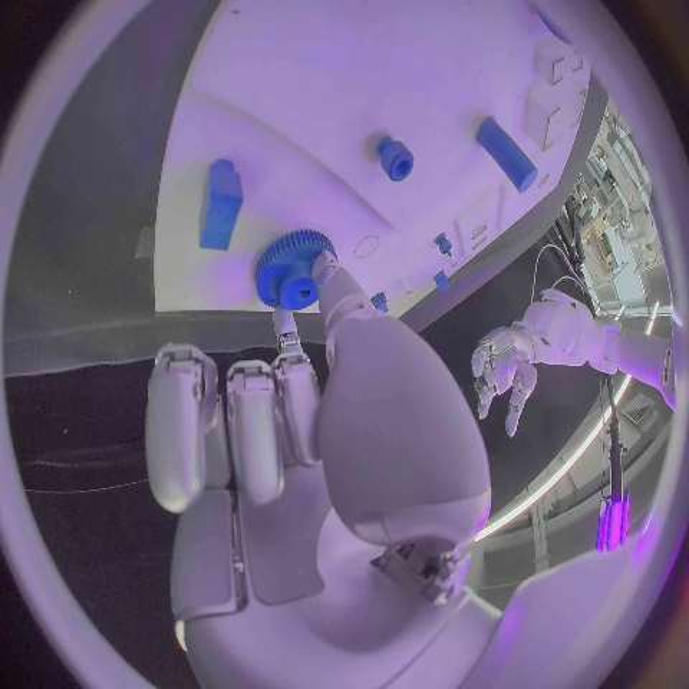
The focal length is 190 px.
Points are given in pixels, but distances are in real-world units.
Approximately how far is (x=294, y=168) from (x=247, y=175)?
23 mm

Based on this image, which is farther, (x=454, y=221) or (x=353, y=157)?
(x=454, y=221)

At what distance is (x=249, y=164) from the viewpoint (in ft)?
0.215

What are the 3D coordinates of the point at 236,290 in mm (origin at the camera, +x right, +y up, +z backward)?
(-75, 31, -129)

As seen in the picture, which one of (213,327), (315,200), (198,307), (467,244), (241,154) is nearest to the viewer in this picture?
(241,154)

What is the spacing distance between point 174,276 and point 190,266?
0.040 ft

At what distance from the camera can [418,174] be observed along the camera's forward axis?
93 millimetres

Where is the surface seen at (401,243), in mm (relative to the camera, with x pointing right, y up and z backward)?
(60, 76, -170)

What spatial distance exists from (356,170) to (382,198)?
0.028 meters

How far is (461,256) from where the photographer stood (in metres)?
0.258

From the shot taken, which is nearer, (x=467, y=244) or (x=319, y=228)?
(x=319, y=228)

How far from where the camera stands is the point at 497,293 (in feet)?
1.996

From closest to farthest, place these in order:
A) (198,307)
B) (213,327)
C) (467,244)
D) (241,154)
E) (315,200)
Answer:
(241,154), (315,200), (198,307), (213,327), (467,244)

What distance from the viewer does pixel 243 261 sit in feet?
0.363

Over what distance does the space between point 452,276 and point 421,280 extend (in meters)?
0.109

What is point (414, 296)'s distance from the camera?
0.321m

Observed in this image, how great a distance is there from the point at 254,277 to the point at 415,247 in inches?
6.28

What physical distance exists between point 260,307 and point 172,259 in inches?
3.33

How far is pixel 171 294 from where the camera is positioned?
0.322 ft

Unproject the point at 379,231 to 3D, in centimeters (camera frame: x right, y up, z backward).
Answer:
(3.3, 7.2, -14.4)

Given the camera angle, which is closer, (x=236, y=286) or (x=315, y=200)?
(x=315, y=200)

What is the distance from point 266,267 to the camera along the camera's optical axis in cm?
11.0

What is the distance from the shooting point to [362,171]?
0.265 ft
